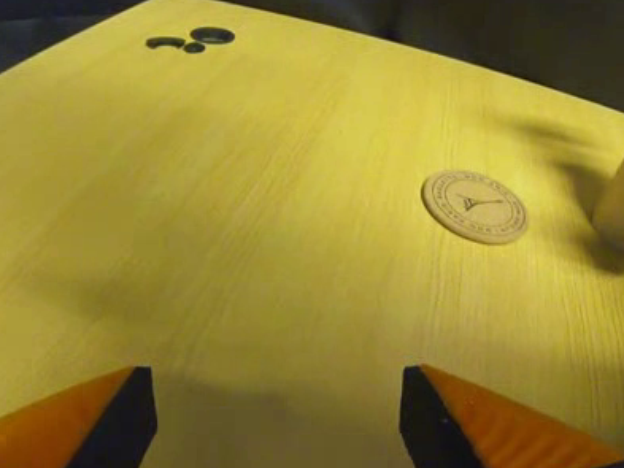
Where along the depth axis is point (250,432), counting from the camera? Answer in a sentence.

The distance from the camera to point (250,432) is 22.4 centimeters.

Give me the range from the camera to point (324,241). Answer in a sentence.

Along the camera's viewing axis, point (324,241) is 33.4 centimeters out.

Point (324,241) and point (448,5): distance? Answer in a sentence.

The segment joining point (324,241) and point (448,5) has a length of 42.9 centimeters.

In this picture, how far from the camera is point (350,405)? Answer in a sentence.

The estimated depth of point (350,405) from the camera is 24.5 centimeters.

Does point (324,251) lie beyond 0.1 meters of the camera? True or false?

True.

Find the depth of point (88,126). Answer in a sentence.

Measured from the camera, point (88,126) is 37.8 centimeters away.

